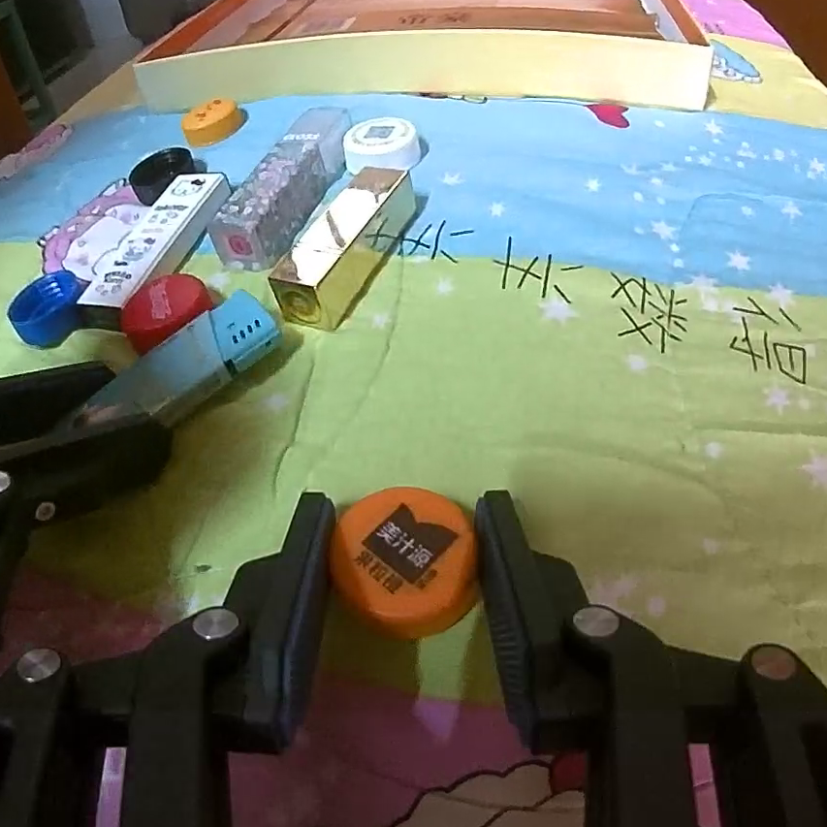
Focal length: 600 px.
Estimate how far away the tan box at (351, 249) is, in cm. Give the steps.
Actual span ≈ 2.4 cm
Endpoints: (313, 222), (377, 268)
Span in pixels = √((377 − 313)² + (268 − 222)²) = 79 px
Depth = focal length × actual span / span in pixels = 600 × 2.4 / 79 = 18.2 cm
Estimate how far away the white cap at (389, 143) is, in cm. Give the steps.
Actual span ≈ 2.9 cm
Endpoints: (343, 147), (419, 141)
Span in pixels = √((419 − 343)² + (147 − 141)²) = 76 px
Depth = focal length × actual span / span in pixels = 600 × 2.9 / 76 = 22.9 cm
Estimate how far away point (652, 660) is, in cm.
6.7
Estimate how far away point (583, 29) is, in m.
0.31
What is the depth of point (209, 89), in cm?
28.2
